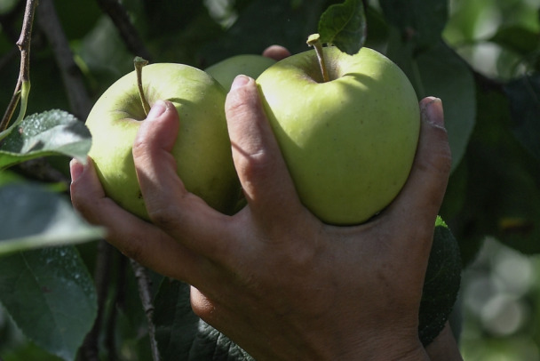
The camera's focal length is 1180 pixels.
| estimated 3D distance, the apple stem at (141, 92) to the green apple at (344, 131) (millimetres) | 89 |
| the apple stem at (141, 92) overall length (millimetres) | 24 |
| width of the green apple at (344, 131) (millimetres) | 71 |
